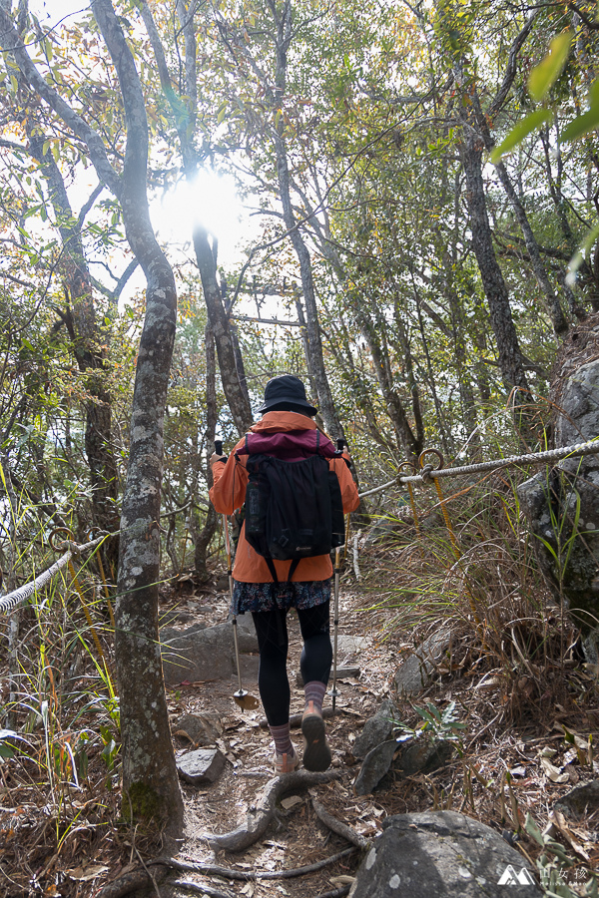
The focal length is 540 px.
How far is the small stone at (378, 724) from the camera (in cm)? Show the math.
Opposite edges: (396, 708), (355, 756)
True span ≈ 33.9 cm
Apparent span = √((396 - 355)² + (756 - 708)²) = 63 px
Distance from the camera = focal length · true span / apparent span = 540 · 33.9 / 63 = 290.6 cm
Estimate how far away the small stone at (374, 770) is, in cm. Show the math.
Opposite edges: (387, 740), (364, 795)
True span ≈ 29.3 cm
Apparent span = √((387 - 364)² + (795 - 740)²) = 60 px
Distance from the camera = focal length · true span / apparent span = 540 · 29.3 / 60 = 263.7 cm
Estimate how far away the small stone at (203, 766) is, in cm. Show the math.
Opposite edges: (176, 763), (225, 763)
True span ≈ 27.8 cm
Apparent span = 225 - 176 = 49 px
Distance from the camera = focal length · true span / apparent span = 540 · 27.8 / 49 = 306.4 cm
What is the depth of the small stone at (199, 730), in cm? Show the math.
Opposite edges: (171, 729), (221, 729)
True span ≈ 32.7 cm
Apparent span = 221 - 171 = 50 px
Distance from the camera = focal length · true span / apparent span = 540 · 32.7 / 50 = 353.2 cm
